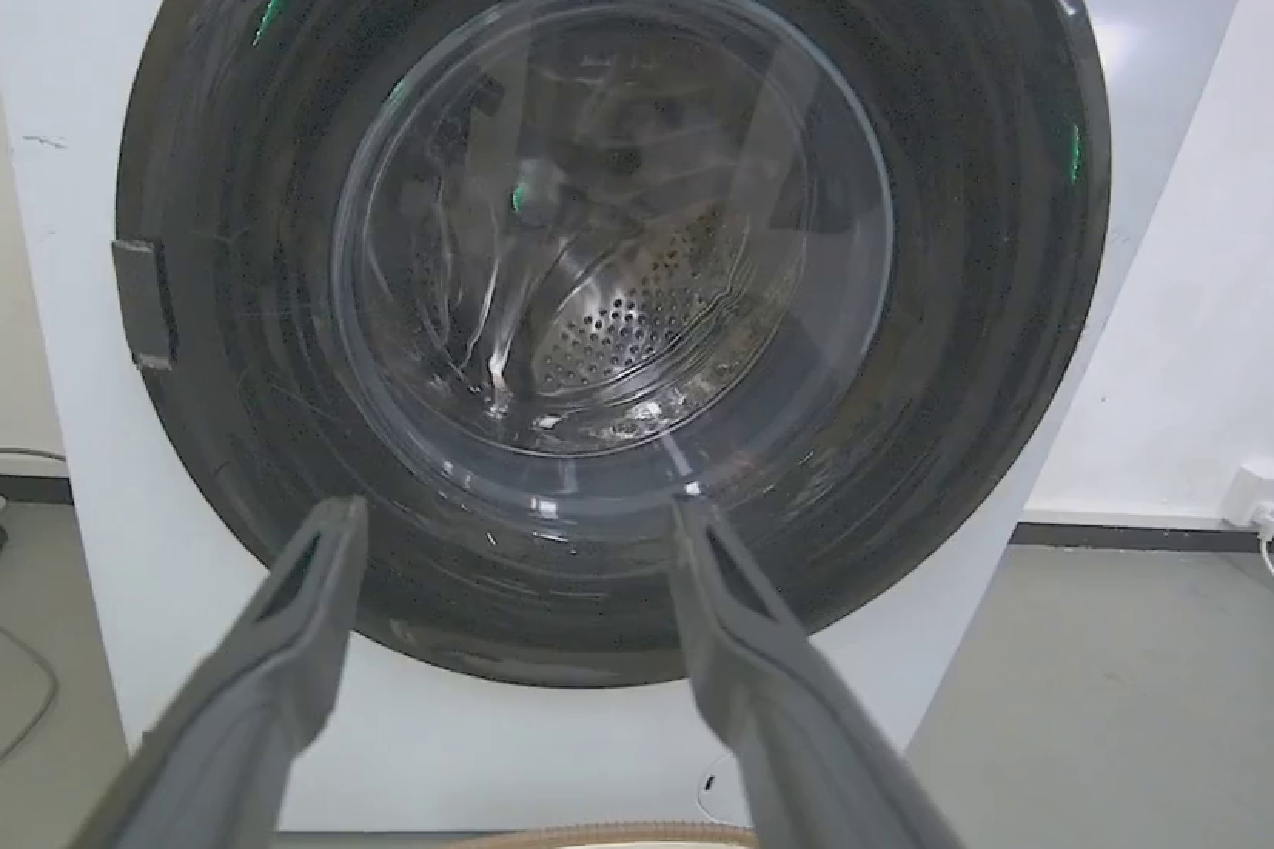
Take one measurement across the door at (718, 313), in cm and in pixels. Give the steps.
True size ≈ 48.9 cm
Opposite edges: (124, 313), (1086, 313)
Size in the image = 1086 − 124 = 962 px
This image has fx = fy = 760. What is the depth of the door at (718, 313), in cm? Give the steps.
Distance from the camera = focal length × true size / size in the image = 760 × 48.9 / 962 = 38.6 cm
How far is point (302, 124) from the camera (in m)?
0.349
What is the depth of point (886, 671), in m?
0.570
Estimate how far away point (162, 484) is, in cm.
44.8
